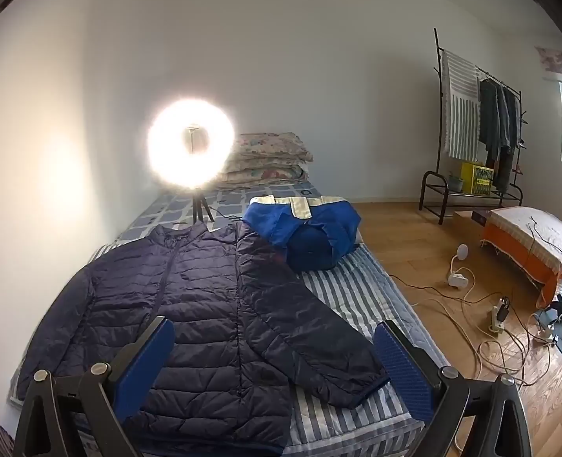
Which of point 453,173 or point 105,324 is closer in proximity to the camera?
point 105,324

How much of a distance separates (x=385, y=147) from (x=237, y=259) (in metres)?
1.887

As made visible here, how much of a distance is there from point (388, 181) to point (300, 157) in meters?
1.140

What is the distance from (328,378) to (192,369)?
0.231 meters

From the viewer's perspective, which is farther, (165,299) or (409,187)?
(409,187)

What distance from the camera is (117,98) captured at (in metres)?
0.819

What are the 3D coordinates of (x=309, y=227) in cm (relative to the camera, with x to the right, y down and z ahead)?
(7.6, -0.2, 65.5)

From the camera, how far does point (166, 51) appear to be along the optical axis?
4.380ft

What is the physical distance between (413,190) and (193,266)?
225.1cm

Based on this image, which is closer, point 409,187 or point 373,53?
point 373,53

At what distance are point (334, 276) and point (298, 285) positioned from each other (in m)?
0.118

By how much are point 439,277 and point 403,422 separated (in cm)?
109.4

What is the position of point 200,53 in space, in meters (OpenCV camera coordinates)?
(-0.576, -1.332, 1.411)

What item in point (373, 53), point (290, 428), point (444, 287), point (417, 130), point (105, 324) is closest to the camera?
point (290, 428)

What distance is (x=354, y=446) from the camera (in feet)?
0.771

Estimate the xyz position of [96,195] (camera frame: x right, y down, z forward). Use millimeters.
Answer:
(-701, -139, 734)

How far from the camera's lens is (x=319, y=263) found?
62.3 cm

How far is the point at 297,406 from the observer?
0.304 metres

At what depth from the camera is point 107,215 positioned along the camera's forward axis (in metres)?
0.814

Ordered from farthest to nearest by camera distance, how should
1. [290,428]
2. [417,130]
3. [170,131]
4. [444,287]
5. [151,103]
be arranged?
[417,130] → [151,103] → [444,287] → [170,131] → [290,428]

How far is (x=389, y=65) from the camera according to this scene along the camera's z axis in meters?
1.622

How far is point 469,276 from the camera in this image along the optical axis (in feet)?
3.544

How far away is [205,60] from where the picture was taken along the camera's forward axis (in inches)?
56.94
